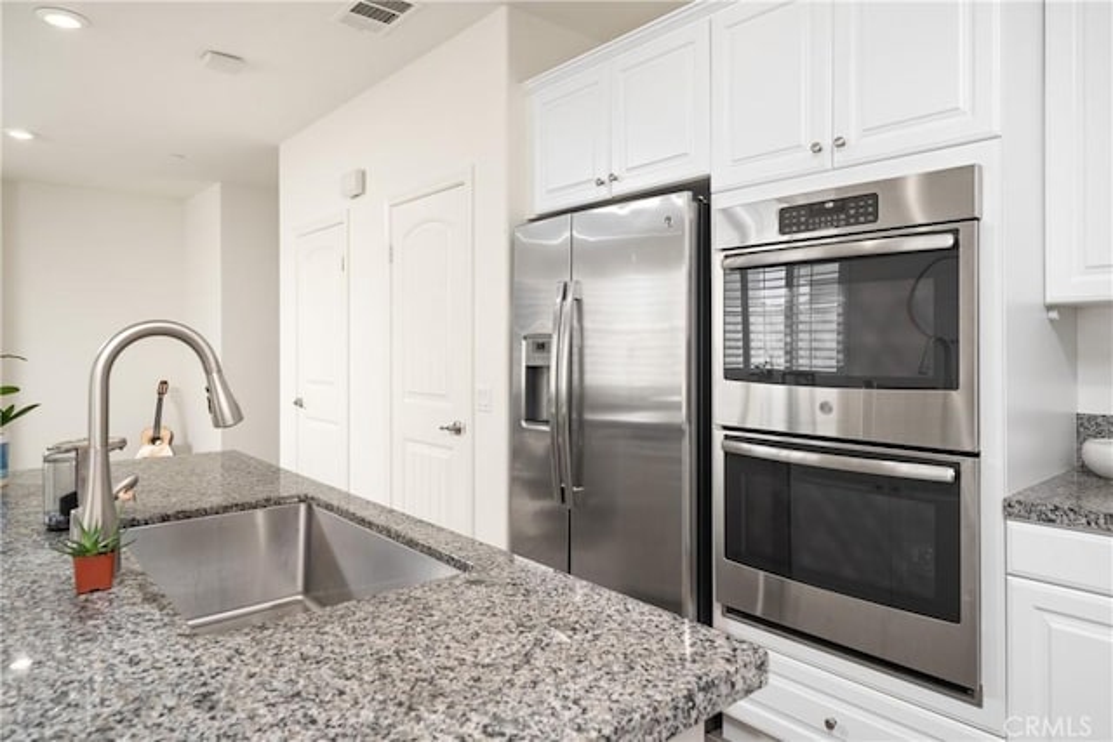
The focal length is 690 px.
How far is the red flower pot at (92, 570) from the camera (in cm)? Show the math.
Edge pixels: (73, 572), (116, 572)
Real size: about 6.5 cm
Apparent size = 116 - 73 = 43 px
Depth = focal length * real size / apparent size = 690 * 6.5 / 43 = 104.3 cm
